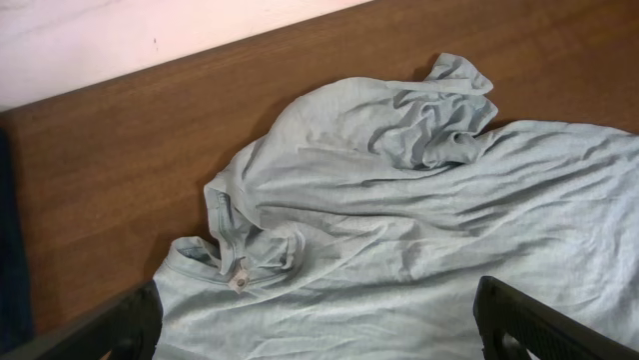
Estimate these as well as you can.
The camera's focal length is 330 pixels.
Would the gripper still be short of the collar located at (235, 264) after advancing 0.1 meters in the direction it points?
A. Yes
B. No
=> A.
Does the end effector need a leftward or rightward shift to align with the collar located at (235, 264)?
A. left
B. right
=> A.
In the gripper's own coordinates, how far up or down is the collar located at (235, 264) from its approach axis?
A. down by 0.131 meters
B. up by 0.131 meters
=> A.
